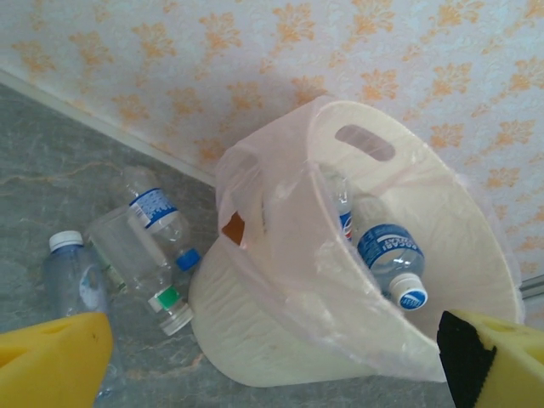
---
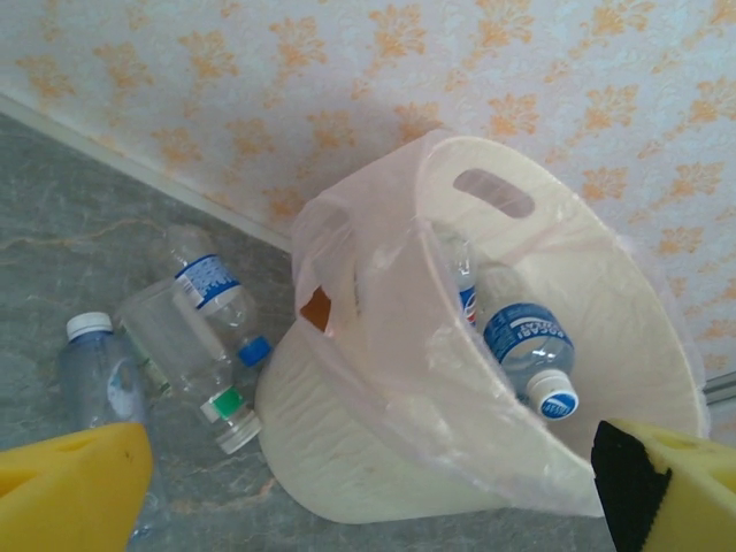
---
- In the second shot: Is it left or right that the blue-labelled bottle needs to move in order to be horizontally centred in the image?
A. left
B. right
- A
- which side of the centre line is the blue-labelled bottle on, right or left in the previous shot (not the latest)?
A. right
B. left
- A
